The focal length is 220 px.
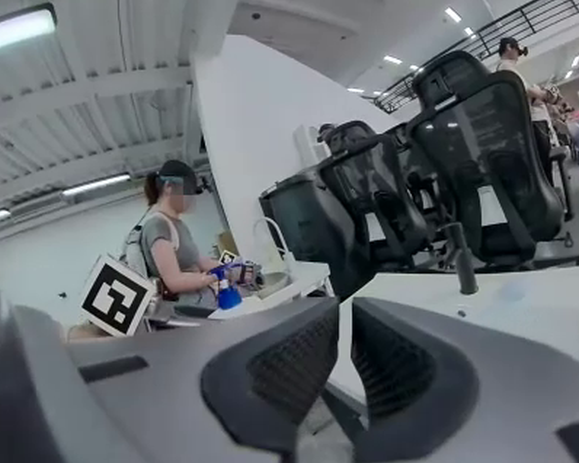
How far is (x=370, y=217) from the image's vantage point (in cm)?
111.0

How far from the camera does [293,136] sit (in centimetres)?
286.6

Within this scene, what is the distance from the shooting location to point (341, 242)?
4.644 feet

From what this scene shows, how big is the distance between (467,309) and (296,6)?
6254 millimetres

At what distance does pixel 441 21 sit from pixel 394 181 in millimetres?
6059

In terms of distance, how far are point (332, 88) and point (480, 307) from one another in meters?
4.065

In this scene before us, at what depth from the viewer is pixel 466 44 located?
291.5cm

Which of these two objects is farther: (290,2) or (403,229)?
(290,2)

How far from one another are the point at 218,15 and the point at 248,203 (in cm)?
145.0

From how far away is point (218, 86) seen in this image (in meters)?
1.628

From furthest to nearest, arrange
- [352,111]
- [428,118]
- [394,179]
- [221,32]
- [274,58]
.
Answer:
[352,111] → [274,58] → [221,32] → [394,179] → [428,118]

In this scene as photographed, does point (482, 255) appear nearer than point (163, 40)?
Yes

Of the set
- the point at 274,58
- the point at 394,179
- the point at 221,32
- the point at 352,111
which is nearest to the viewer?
the point at 394,179

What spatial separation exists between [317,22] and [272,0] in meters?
1.339

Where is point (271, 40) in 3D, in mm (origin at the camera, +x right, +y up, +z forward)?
(-756, 4878, 4509)

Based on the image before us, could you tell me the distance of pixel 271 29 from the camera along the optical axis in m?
4.204

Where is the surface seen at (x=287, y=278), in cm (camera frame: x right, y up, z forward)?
(-1.6, -26.2, 124.4)

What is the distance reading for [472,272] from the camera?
0.394m

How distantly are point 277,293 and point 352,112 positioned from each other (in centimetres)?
360.1

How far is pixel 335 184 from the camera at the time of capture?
1.220 metres

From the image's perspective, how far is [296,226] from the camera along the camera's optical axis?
1.534 meters

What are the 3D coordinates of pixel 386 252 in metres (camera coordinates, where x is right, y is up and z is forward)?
(0.510, -0.126, 1.105)

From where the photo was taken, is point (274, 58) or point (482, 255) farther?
point (274, 58)
